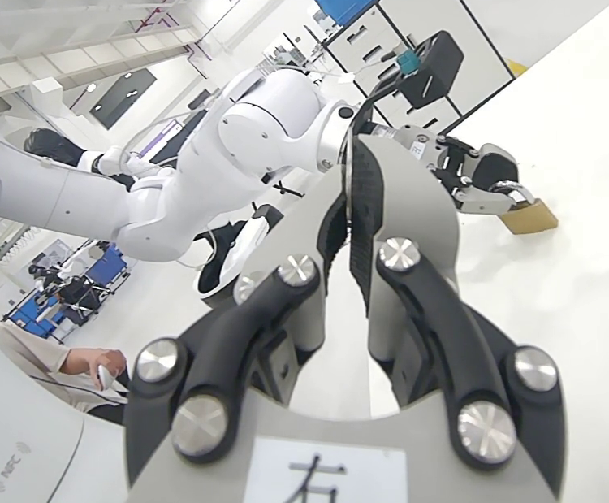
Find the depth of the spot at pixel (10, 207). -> Approximately 48 centimeters
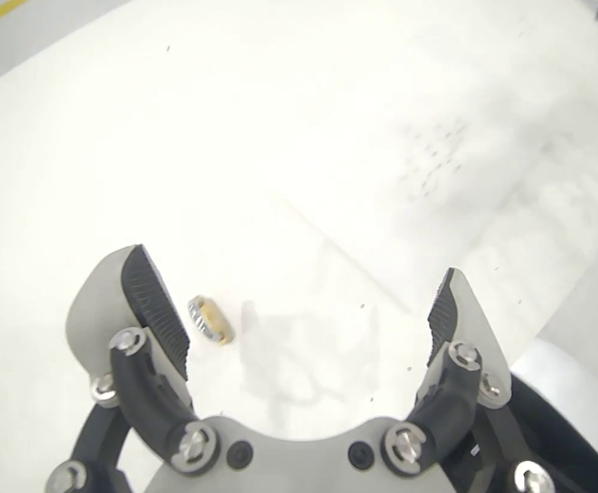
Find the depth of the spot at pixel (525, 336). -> Approximately 27 centimeters
